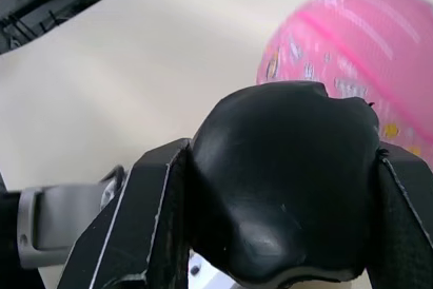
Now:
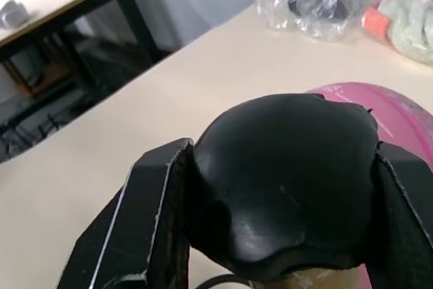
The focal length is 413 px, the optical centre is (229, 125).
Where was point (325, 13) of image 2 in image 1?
out of view
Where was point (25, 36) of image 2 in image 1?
out of view
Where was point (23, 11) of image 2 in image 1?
out of view
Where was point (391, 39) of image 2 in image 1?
out of view
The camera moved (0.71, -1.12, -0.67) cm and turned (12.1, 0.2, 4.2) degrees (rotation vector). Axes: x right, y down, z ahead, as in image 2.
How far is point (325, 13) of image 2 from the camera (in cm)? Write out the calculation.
Same point in image 1: out of view, so can't triangulate
Depth ≈ 72.5 cm
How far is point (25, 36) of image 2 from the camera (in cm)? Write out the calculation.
Same point in image 1: out of view, so can't triangulate
Depth ≈ 140.1 cm
